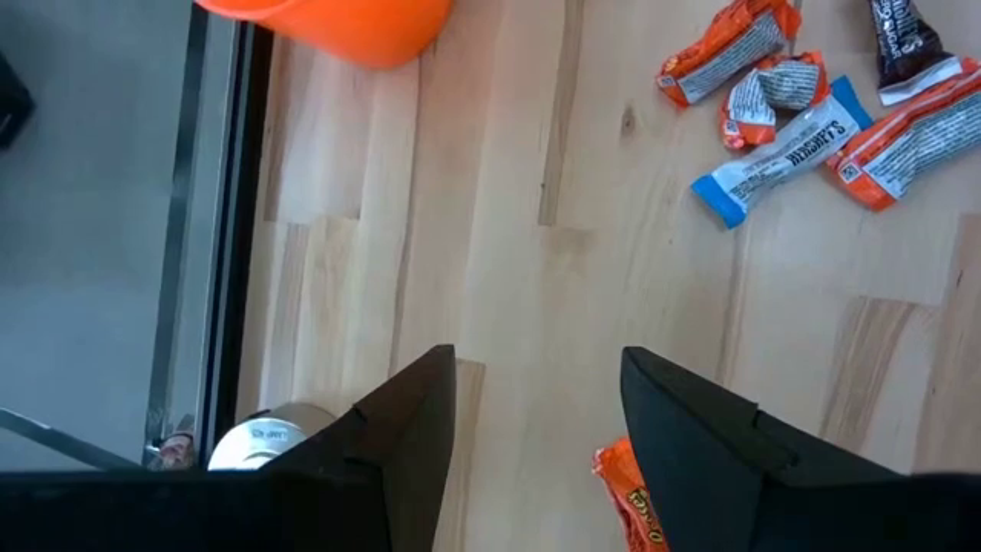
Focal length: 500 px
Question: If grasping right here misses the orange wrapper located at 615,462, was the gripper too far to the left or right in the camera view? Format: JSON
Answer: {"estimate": "left"}

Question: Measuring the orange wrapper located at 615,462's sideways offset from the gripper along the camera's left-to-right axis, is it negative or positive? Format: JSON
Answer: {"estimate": "positive"}

